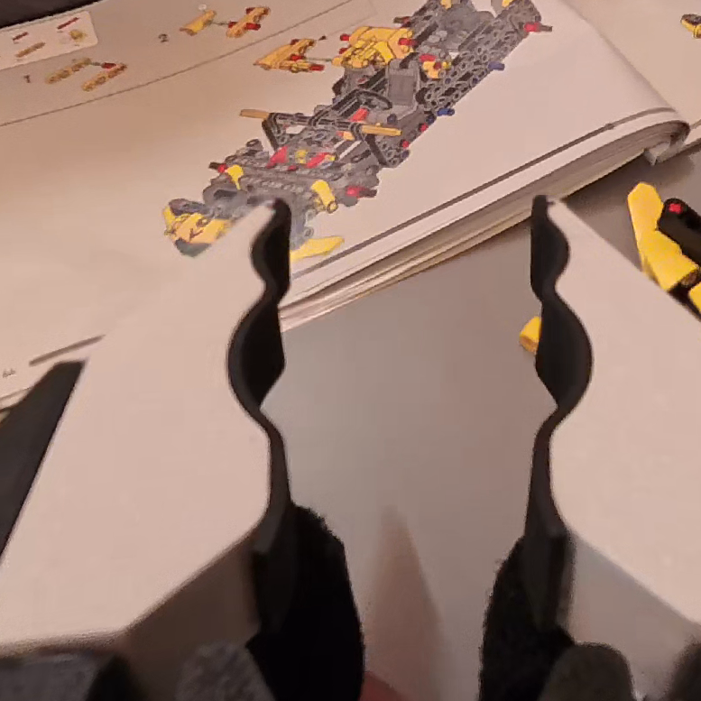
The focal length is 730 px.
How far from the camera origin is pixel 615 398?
8.5cm

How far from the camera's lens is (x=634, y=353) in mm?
91

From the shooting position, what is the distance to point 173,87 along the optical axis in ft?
0.960

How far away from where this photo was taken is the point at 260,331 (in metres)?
0.103

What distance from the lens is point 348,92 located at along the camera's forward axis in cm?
27.6

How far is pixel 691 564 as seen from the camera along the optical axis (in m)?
0.068

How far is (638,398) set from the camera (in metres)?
0.085

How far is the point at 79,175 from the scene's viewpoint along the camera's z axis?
275 mm

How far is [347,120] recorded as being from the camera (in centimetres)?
27.0
